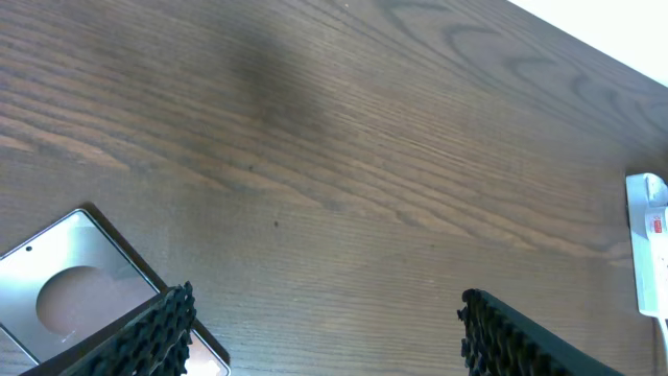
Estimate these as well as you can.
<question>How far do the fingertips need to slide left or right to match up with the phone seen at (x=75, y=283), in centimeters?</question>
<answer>17.6 cm left</answer>
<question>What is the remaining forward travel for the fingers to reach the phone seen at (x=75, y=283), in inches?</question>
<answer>4.1 in</answer>
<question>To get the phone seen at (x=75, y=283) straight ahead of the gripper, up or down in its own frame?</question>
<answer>down</answer>
